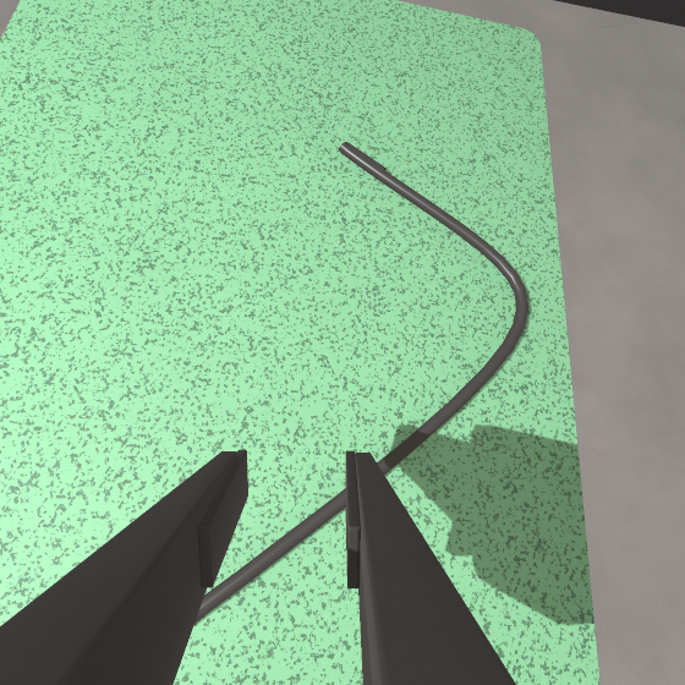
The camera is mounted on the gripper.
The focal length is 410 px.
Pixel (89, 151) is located 19.7 cm from the end effector's fingertips.
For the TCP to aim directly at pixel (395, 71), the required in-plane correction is 4.5 cm right and 16.4 cm up.
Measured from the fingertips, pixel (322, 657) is 9.6 cm away.
